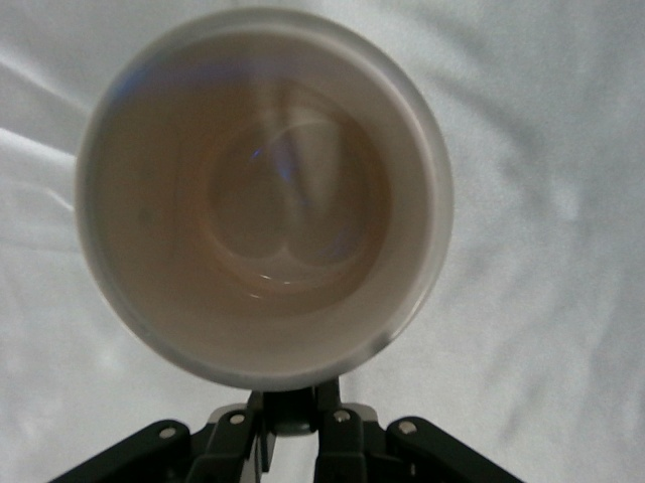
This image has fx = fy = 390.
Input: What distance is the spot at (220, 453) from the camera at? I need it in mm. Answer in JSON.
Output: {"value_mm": 95}
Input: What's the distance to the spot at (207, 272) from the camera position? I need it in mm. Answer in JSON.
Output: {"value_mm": 157}
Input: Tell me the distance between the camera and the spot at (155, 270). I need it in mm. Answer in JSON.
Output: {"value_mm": 128}
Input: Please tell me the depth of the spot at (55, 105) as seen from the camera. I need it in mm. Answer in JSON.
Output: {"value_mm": 192}
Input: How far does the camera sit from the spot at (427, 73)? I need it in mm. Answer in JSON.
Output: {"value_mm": 191}
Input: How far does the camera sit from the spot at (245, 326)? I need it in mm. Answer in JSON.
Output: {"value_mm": 136}
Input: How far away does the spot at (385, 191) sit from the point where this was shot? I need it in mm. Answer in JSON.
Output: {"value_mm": 179}
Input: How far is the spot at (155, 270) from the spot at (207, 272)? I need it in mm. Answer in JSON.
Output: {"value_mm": 31}
